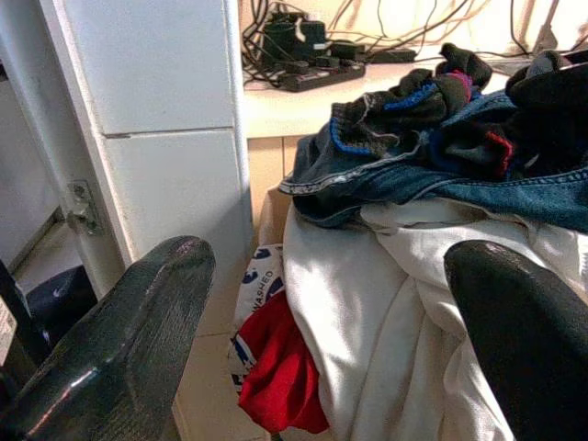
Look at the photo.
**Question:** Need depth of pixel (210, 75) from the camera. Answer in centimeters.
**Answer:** The depth is 32.2 centimeters.

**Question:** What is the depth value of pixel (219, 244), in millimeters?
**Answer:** Looks like 417 millimeters.

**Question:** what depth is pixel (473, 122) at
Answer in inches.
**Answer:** Somewhere near 10.5 inches.

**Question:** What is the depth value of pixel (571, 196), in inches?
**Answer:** Estimated at 9.1 inches.

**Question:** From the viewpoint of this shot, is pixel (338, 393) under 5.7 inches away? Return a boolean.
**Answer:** False

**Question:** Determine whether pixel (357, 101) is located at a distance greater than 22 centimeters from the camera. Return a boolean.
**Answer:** True

